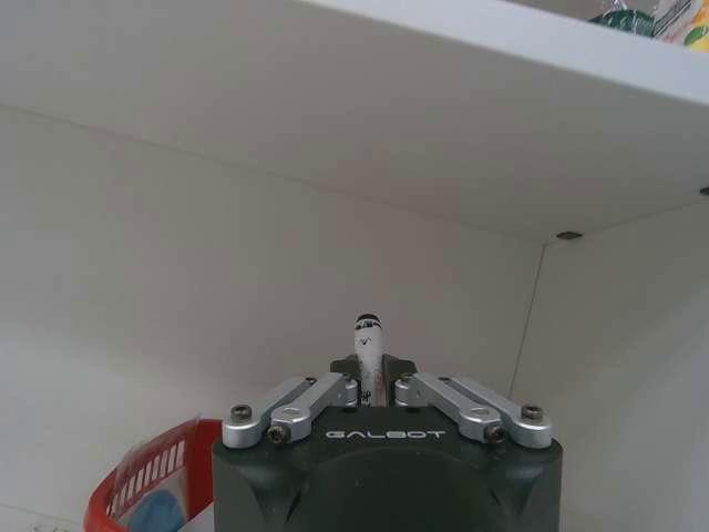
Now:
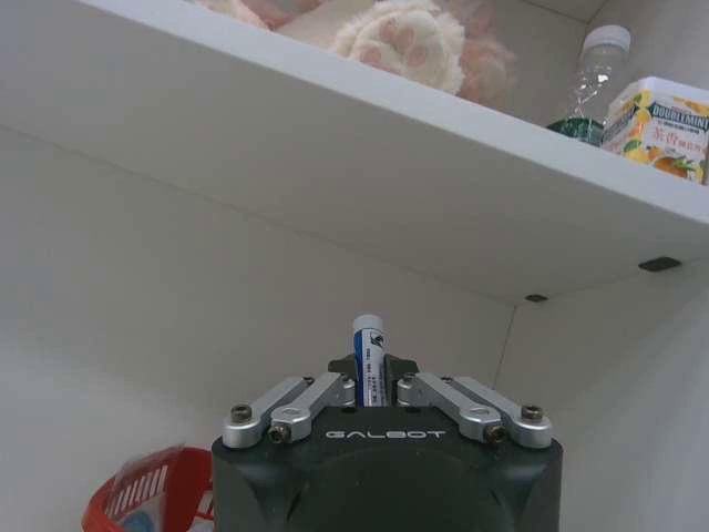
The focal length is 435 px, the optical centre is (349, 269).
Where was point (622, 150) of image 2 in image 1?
[681, 42]
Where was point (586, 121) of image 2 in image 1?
[630, 13]
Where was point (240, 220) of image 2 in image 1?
[234, 176]
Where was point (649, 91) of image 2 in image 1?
out of view
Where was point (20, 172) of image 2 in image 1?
out of view
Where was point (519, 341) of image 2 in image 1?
[550, 285]
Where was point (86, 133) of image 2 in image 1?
[49, 95]
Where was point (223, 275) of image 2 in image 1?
[221, 238]
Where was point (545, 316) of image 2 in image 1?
[580, 256]
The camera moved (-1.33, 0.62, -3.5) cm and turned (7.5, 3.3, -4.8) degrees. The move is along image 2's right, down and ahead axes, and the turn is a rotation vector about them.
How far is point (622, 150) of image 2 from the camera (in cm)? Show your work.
Match in image 1: (681, 42)
Lens distortion: small
With the camera's turn undone = (681, 42) rotated by (-7.5, -3.3, 4.8) degrees = (641, 142)
Parallax in x = 641 - 622 = 19 px
Pixels from centre = 641 - 349 = 292 px
Depth = (focal length * move right - pixels from centre * move ahead) / parallax = (435 * (-1.33) - 292 * (-3.5)) / 19 = (-578.55 - (-1022)) / 19 = 443.45 / 19 = 23.3 cm
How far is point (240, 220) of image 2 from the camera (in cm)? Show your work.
Match in image 1: (234, 176)
Lens distortion: small
With the camera's turn undone = (234, 176) rotated by (-7.5, -3.3, 4.8) degrees = (215, 223)
Parallax in x = 215 - 240 = -25 px
Pixels from centre = 215 - 349 = -134 px
Depth = (focal length * move right - pixels from centre * move ahead) / parallax = (435 * (-1.33) - (-134) * (-3.5)) / (-25) = (-578.55 - 469) / (-25) = -1047.55 / (-25) = 41.9 cm
